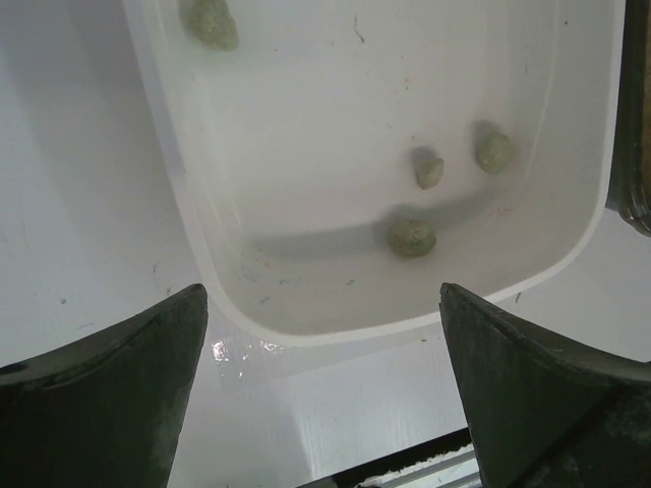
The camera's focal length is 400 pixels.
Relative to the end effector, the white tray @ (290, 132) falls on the left.
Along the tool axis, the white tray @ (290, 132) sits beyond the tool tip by 156 mm.
